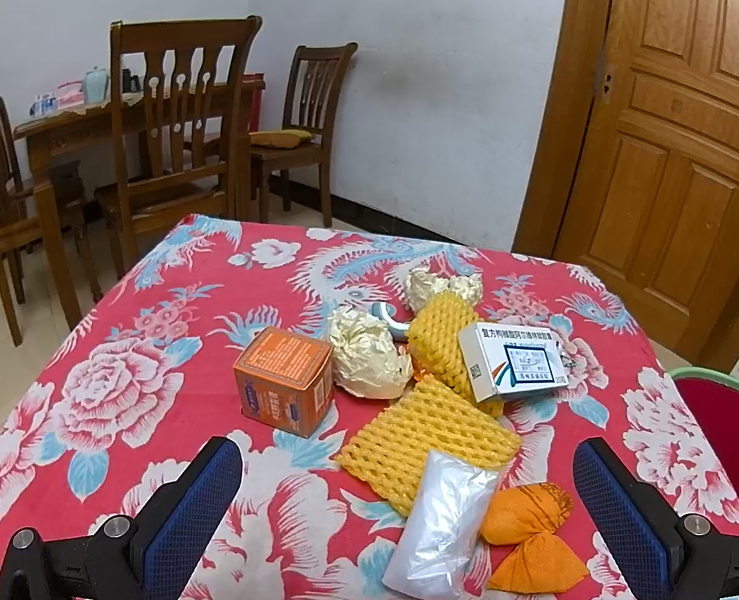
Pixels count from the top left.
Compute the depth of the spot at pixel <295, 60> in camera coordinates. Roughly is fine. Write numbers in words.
one hundred seventy-eight centimetres

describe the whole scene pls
A gripper with two dark blue-padded fingers is over a table with a floral cloth, holding an orange box, a white medicine box, yellow foam netting, crumpled pale wrapping, a clear plastic packet and two orange pieces. Behind it are a wooden dining table and chairs against a white wall. A brown wooden door is on the right.

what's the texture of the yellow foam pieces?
open mesh netting

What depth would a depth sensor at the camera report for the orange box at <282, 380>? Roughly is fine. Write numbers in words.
twenty-one centimetres

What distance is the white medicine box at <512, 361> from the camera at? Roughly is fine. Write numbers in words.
twenty-five centimetres

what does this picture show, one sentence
A two-fingered gripper facing a cloth-covered table with small boxes, foam netting and crumpled wrapping on it, in a room with wooden furniture.

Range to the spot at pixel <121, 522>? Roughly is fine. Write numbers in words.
six centimetres

